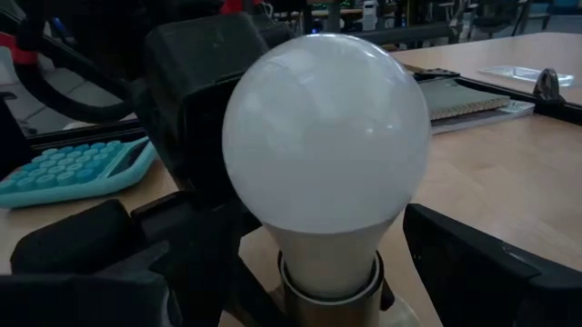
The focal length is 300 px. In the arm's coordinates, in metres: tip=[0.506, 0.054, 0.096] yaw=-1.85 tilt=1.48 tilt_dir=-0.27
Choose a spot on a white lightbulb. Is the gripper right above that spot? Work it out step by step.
White lightbulb: at (328, 144)
Where the gripper would land: (321, 216)
Gap right in the picture: about 0.002 m
Gap up in the picture: about -0.025 m (as if seen from straight overhead; perspective puts the point's pixel above the landing spot)
Picture right, in the arm's axes = (cos(yaw), sin(yaw)) = (cos(-1.85), sin(-1.85)) = (-0.276, -0.961)
Picture up, in the arm's axes = (-sin(yaw), cos(yaw)) = (0.961, -0.276)
Move = gap right * picture right + gap up * picture up = 0.002 * (-0.276, -0.961) + (-0.025) * (0.961, -0.276) = (-0.025, 0.005) m
New position = tip + move = (0.506, 0.054) + (-0.025, 0.005) = (0.481, 0.059) m
Length of the move = sqrt((-0.025)^2 + 0.005^2) = 0.025 m
Lined up (within 0.02 m)? 0.025 >= 0.02, so no
